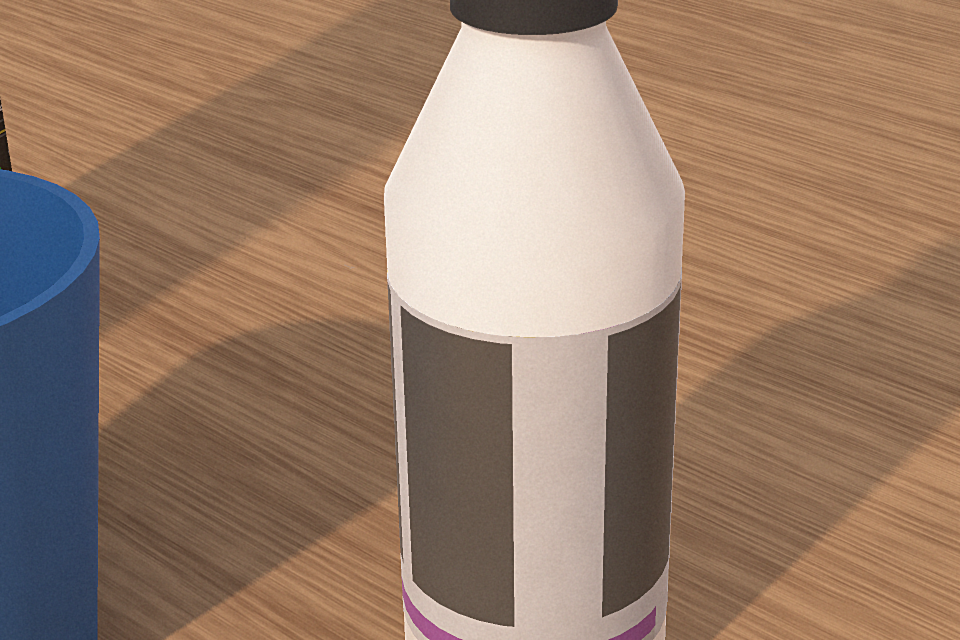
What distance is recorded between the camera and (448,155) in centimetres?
31.1

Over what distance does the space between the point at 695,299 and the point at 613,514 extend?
196 mm

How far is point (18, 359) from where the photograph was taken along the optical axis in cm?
31.9

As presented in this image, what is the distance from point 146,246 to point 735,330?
0.191m

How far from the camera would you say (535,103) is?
304 mm

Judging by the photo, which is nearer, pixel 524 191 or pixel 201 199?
pixel 524 191

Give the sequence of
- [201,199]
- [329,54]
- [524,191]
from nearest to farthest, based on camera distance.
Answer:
[524,191]
[201,199]
[329,54]

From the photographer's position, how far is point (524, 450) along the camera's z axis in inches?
12.81

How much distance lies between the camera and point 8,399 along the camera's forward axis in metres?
0.322

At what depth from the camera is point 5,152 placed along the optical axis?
0.476 meters

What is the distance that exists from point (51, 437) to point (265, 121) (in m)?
0.329

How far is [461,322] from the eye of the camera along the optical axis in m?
0.316

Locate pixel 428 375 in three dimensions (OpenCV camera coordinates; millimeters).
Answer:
(-10, 10, 327)

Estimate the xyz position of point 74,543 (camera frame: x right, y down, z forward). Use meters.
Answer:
(-0.083, 0.046, 0.357)

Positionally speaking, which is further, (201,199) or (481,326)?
(201,199)

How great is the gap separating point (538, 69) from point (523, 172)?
0.018m

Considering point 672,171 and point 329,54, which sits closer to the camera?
point 672,171

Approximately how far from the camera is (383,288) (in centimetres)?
53.4

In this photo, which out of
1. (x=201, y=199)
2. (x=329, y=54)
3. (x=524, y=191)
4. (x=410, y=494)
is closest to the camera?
(x=524, y=191)

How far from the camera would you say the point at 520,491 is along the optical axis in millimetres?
330

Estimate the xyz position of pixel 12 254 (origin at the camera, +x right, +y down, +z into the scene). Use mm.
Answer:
(-100, -14, 375)

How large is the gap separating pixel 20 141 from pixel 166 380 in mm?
189

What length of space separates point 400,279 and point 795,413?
0.177 metres
